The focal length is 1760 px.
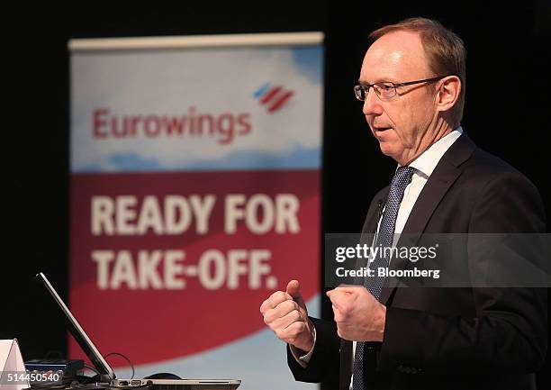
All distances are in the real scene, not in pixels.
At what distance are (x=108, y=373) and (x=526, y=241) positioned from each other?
3.80 ft

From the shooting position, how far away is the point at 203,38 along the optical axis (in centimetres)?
937

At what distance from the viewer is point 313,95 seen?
29.9ft

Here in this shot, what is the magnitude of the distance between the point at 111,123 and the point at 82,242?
2.18ft

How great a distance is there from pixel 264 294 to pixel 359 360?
512 centimetres

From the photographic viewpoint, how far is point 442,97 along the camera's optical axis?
420cm

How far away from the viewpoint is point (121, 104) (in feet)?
31.3

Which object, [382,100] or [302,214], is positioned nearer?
[382,100]

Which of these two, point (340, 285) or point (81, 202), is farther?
point (81, 202)

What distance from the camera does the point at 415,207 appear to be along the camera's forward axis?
13.2 feet

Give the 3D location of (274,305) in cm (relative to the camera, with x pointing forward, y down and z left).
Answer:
(402, 25, 0)

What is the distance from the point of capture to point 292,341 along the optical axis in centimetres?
418

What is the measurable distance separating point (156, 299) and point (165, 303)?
2.2 inches

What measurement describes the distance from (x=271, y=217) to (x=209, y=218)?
35 centimetres

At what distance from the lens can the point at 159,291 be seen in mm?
9406

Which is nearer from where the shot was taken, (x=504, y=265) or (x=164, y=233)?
(x=504, y=265)

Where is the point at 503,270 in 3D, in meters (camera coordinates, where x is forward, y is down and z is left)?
(3.61, 0.16, -0.47)

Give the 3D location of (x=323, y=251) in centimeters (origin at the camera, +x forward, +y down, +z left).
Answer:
(897, 29, -25)

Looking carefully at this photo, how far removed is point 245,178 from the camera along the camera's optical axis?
9312 millimetres

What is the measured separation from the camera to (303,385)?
894 centimetres

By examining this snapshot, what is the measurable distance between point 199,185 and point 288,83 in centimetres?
74
